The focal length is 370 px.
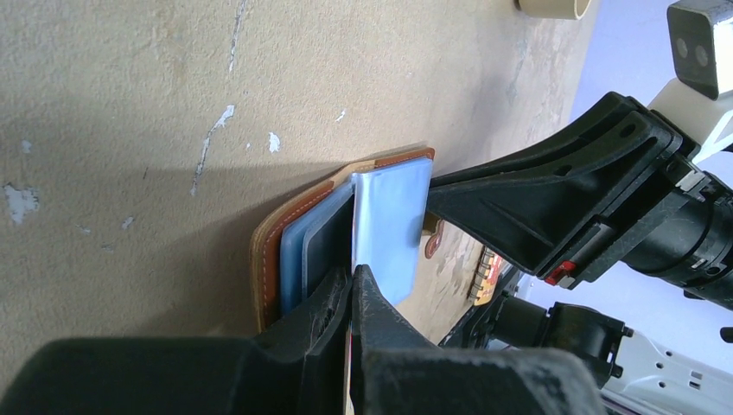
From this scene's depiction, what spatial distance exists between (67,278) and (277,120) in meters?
0.076

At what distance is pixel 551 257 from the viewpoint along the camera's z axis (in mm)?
207

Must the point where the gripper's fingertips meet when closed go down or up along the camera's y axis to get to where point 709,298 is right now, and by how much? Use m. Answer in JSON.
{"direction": "down", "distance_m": 0.025}

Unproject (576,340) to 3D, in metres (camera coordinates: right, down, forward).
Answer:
(0.233, 0.147, 0.421)

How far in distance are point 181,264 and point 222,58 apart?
0.065 meters

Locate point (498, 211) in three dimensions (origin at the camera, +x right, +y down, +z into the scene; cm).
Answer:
(7.3, 0.0, 21.6)

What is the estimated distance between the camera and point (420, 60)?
196 millimetres

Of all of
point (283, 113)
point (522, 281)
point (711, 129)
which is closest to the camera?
point (283, 113)

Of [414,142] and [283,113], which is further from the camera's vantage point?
[414,142]

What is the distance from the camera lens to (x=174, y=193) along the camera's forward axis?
0.356 ft

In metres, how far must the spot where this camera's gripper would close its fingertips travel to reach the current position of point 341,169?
0.048

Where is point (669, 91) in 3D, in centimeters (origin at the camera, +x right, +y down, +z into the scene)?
(16.0, -6.4, 19.7)

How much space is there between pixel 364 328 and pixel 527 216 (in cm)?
16.0

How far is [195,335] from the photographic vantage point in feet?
0.424

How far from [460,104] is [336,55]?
0.130 metres

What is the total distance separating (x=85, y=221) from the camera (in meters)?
0.092

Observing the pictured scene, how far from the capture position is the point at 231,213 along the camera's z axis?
127 millimetres

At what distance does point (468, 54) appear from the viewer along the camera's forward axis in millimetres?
241

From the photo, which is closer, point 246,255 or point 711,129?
point 246,255

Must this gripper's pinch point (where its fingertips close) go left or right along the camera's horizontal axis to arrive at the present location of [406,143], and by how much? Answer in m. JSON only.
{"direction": "right", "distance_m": 0.027}

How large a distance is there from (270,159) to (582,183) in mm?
156

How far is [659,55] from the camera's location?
54.7cm

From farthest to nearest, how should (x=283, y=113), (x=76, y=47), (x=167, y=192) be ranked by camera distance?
(x=283, y=113), (x=167, y=192), (x=76, y=47)

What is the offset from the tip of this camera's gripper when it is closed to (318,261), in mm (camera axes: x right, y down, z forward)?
(-14, -4, 3)

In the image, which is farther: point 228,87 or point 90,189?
point 228,87

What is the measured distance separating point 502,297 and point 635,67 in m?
0.417

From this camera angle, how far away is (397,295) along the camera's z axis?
0.232m
